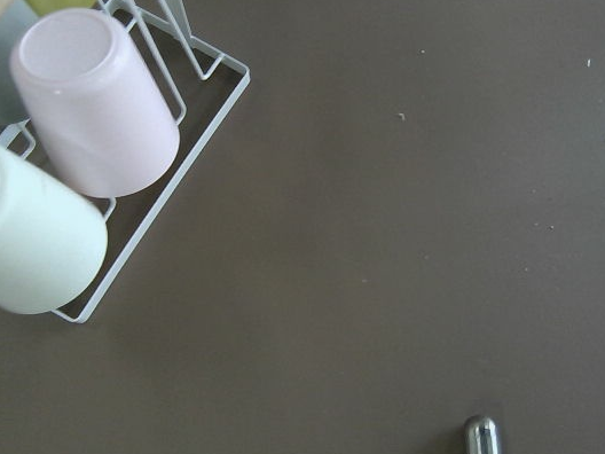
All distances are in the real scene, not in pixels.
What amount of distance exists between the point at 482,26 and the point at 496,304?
9.57 inches

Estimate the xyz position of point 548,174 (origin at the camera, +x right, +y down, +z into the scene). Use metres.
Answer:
(0.201, -0.043, 0.428)

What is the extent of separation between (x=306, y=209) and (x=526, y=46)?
0.245 m

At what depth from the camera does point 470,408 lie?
0.380m

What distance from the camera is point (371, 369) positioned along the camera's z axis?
15.20 inches

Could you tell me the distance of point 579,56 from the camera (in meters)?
0.457

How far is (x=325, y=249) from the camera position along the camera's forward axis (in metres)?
0.408

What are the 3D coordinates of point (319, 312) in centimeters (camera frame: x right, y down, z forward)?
(1.2, 6.3, 39.6)

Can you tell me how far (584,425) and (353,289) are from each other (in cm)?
19.5

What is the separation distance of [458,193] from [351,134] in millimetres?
99

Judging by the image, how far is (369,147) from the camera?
1.413ft

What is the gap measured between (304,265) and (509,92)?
230 millimetres

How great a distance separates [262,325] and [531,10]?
361 mm

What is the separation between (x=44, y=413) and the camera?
37.5 cm

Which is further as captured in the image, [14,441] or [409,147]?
[409,147]

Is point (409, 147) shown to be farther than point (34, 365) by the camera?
Yes

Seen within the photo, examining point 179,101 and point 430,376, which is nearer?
point 430,376

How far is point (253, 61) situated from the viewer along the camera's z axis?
44.8cm

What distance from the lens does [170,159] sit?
33.1 cm

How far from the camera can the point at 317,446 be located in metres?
0.372

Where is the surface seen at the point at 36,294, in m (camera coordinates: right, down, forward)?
(-0.141, 0.036, 0.289)
